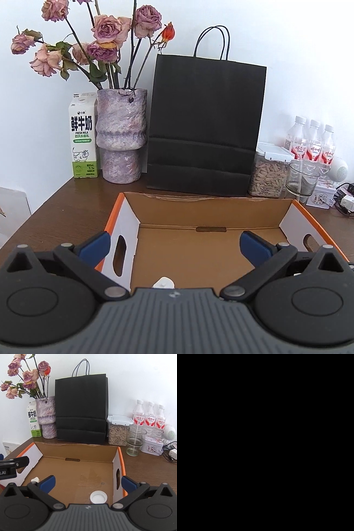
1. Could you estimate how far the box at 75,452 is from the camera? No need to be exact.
36 cm.
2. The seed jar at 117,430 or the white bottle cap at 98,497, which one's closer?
The white bottle cap.
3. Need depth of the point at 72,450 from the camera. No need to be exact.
36 cm.
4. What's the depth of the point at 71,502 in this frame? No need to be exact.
22 cm.
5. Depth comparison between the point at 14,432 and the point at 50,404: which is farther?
The point at 14,432.
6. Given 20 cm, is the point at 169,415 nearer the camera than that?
No.
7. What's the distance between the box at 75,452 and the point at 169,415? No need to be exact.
54 cm.
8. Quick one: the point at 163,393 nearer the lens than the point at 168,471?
No.
